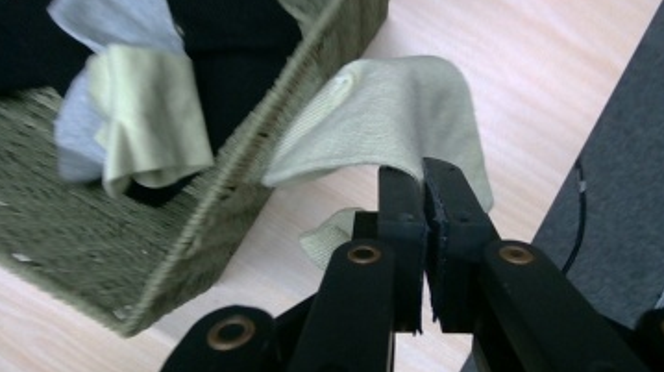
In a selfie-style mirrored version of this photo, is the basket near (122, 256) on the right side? Yes
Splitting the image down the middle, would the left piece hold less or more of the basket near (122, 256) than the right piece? More
